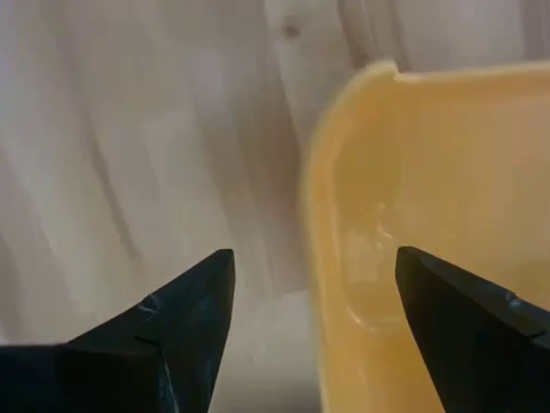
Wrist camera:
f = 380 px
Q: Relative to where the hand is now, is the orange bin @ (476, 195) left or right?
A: Right.
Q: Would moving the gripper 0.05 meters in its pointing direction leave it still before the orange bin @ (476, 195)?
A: Yes.
